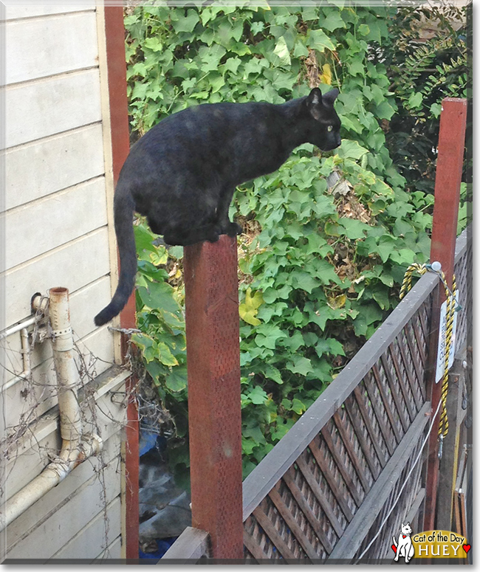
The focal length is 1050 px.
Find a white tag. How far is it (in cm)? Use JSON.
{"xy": [444, 340], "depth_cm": 341.8}
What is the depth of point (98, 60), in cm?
274.5
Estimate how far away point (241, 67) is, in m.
3.824
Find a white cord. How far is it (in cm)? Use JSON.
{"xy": [402, 485], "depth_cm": 319.9}
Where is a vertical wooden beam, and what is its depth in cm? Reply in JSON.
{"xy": [130, 307], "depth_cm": 294.4}
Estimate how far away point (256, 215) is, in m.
4.064
